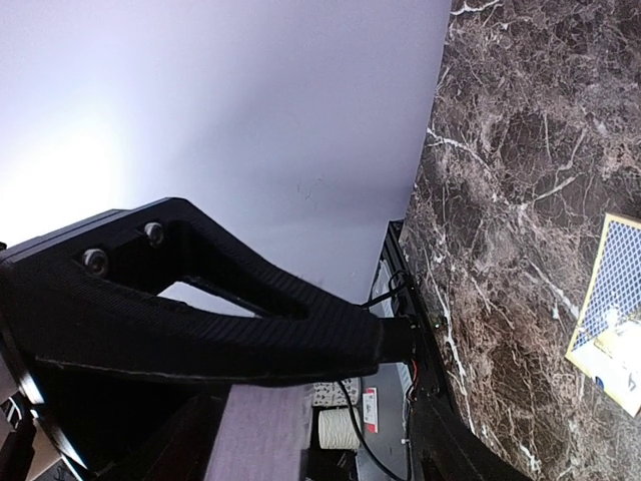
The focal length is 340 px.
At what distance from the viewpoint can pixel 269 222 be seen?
22.44 inches

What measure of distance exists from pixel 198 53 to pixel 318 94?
0.174m

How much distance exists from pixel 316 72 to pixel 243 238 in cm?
30.4

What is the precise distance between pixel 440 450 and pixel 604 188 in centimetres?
19.4

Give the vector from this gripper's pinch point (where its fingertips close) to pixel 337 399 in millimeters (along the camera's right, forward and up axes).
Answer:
(56, 602, -293)

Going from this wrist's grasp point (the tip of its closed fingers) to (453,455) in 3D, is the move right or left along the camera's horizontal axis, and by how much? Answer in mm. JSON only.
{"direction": "right", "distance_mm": 30}

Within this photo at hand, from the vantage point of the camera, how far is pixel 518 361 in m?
0.232

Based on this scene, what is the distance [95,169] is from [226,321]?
560 mm

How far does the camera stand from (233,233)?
0.579m

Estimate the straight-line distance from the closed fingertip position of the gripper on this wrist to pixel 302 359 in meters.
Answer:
0.047

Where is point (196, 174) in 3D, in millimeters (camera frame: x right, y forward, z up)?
(-178, 507, 103)

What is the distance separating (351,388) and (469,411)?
44.6 centimetres

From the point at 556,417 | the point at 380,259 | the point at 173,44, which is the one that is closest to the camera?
the point at 556,417

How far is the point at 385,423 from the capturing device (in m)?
0.532

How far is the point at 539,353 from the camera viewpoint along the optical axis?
0.209 m

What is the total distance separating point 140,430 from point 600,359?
220 millimetres

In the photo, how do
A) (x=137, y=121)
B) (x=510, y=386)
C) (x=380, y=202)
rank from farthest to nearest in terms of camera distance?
(x=380, y=202) > (x=137, y=121) > (x=510, y=386)

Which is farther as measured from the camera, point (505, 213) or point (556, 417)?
point (505, 213)

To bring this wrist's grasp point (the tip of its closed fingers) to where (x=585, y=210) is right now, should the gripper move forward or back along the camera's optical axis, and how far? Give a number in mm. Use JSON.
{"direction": "forward", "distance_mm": 80}

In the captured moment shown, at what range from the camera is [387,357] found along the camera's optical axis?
418 millimetres

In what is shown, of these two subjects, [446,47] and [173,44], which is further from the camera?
[173,44]

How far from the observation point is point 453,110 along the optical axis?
357mm

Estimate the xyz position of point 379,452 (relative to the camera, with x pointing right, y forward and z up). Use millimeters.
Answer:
(125, 540, -387)

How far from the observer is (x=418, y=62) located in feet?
1.352

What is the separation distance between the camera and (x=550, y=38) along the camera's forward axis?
18.5cm

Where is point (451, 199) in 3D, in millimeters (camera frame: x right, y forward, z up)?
(160, 368, 47)

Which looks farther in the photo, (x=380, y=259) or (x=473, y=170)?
(x=380, y=259)
